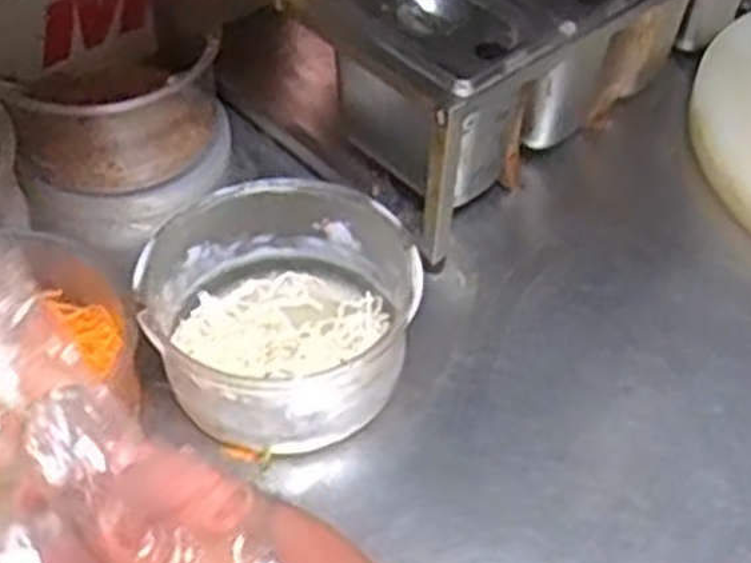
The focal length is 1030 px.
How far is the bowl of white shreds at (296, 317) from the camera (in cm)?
69.3
